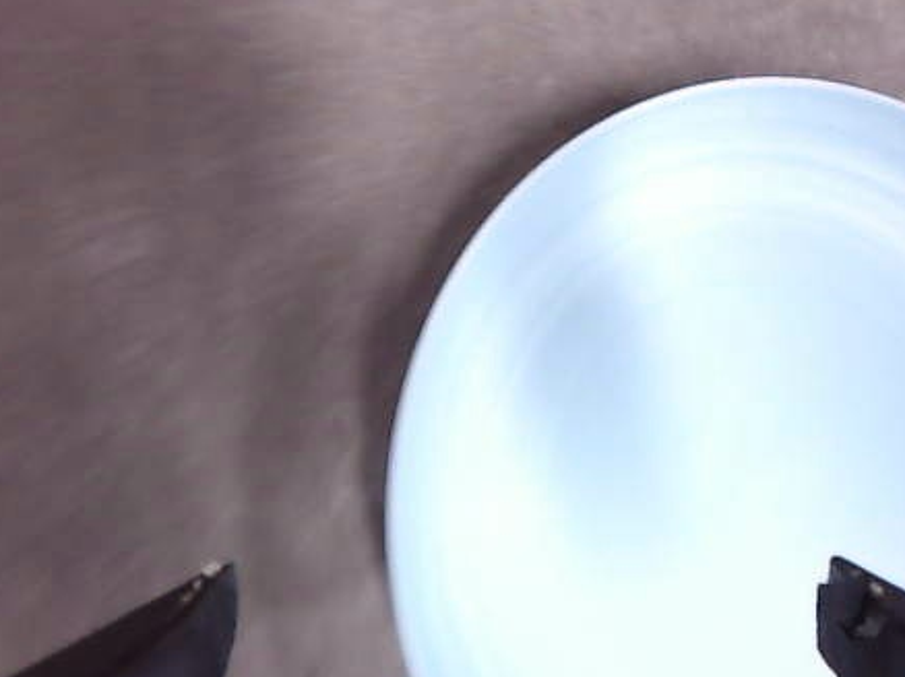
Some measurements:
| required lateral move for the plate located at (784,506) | Right |
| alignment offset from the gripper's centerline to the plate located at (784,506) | 6.5 centimetres to the right, then 3.8 centimetres down |
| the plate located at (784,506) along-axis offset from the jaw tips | 10.3 centimetres |
